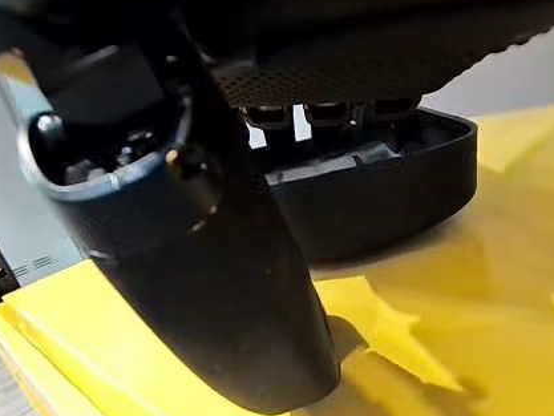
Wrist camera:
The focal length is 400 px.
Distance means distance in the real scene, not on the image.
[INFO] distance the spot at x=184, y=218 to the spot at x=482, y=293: 114 millimetres
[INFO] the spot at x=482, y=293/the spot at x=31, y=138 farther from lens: the spot at x=482, y=293
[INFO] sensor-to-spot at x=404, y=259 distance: 169 millimetres
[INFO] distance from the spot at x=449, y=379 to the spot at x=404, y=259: 77 millimetres
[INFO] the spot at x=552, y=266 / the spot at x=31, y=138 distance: 152 millimetres
